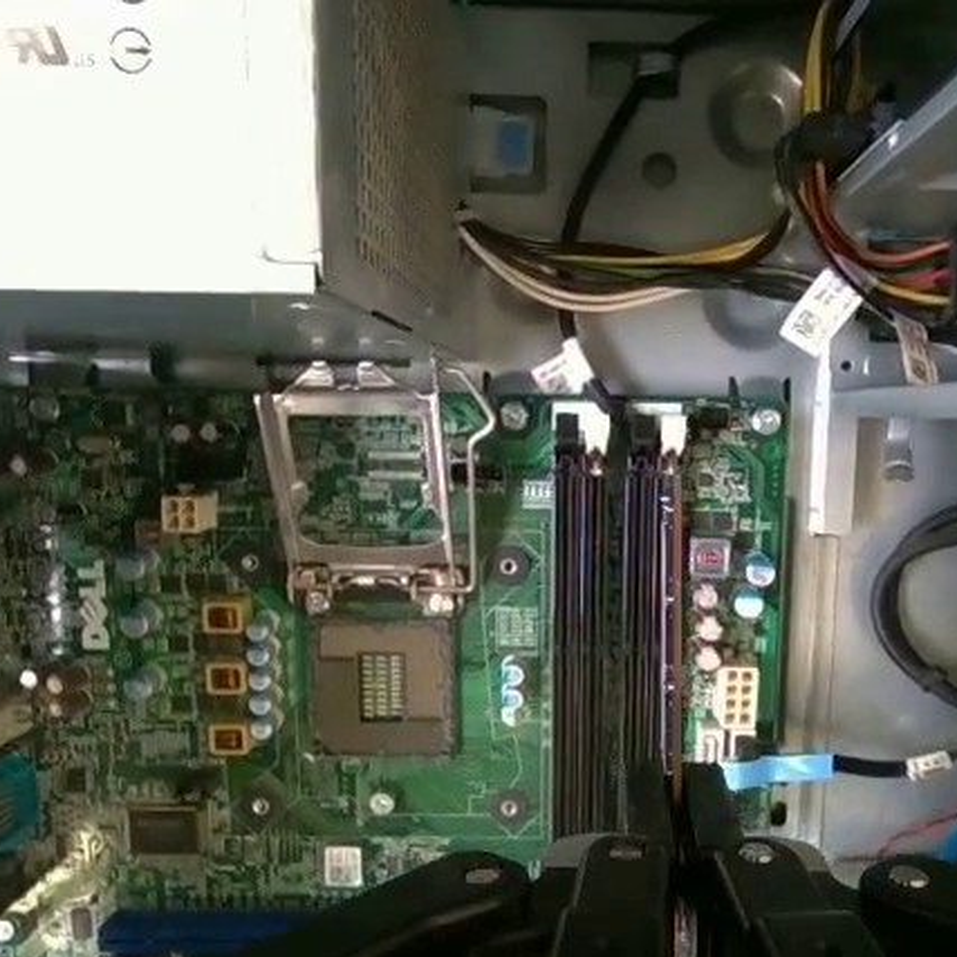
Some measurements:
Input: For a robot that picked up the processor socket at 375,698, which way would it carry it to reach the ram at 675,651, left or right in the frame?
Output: Right
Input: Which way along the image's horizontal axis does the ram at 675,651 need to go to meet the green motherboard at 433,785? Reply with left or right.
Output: Left
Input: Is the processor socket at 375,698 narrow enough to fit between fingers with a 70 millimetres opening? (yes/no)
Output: Yes
